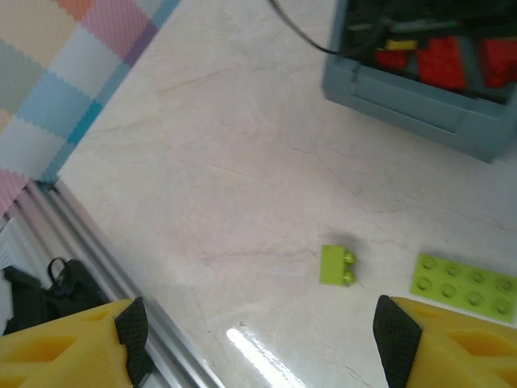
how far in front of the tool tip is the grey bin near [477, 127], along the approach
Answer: around 15.2 centimetres
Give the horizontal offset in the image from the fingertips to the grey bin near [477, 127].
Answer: 15.4 centimetres right
